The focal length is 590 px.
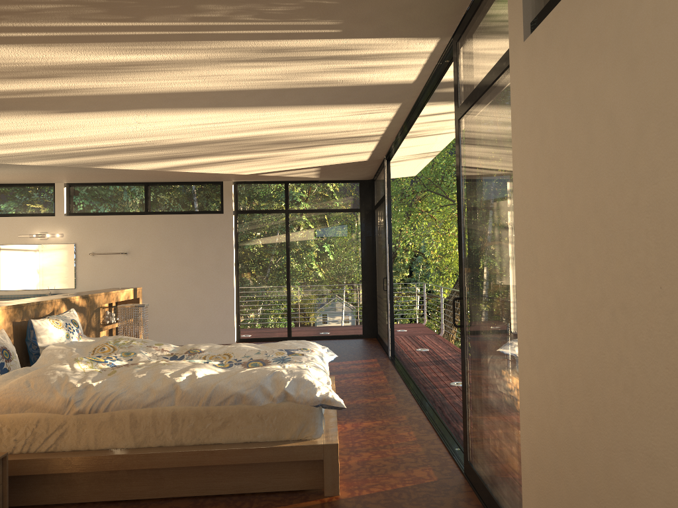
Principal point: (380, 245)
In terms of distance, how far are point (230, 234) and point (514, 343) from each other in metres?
7.16

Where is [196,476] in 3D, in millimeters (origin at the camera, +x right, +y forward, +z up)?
(-953, 3044, -1205)

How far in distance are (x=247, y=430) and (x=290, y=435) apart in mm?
227

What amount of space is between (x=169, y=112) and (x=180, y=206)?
541 centimetres

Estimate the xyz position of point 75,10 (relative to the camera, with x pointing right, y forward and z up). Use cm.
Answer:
(-118, 228, 91)

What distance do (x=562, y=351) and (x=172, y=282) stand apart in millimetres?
7932

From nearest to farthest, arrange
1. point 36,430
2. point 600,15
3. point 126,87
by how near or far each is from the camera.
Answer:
point 600,15 → point 36,430 → point 126,87

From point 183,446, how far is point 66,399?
647mm

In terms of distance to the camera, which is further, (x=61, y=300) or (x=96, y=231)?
(x=96, y=231)

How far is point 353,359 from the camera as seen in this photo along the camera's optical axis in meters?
7.21

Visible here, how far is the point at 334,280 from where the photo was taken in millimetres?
9144

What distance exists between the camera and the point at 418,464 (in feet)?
11.4

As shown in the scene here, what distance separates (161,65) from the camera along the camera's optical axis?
298cm

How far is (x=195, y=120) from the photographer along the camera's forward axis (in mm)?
4096

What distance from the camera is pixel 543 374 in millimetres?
1958

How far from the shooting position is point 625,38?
1380mm

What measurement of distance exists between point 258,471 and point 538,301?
74.2 inches

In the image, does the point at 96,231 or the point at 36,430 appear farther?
the point at 96,231

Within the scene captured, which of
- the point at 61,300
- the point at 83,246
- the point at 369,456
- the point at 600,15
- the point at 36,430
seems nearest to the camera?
the point at 600,15

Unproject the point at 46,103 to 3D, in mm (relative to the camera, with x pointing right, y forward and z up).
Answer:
(-1844, 3239, 785)

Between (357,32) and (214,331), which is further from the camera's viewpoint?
(214,331)

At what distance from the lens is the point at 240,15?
257 centimetres

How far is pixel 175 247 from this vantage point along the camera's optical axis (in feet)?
29.0
